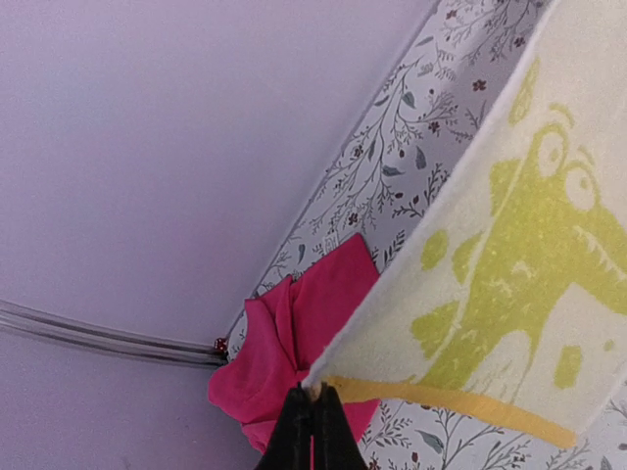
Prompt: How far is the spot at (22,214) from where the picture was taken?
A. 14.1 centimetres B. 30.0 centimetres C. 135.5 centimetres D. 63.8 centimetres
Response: B

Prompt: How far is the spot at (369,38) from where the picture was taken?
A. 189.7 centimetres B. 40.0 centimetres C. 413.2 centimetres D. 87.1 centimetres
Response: B

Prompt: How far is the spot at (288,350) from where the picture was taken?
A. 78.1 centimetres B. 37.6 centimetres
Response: B

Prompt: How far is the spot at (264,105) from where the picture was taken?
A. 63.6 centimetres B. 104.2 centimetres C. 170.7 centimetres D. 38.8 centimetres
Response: D

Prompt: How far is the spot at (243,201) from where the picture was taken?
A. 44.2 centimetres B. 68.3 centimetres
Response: A

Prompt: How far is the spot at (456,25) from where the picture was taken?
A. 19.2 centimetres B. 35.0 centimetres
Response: B

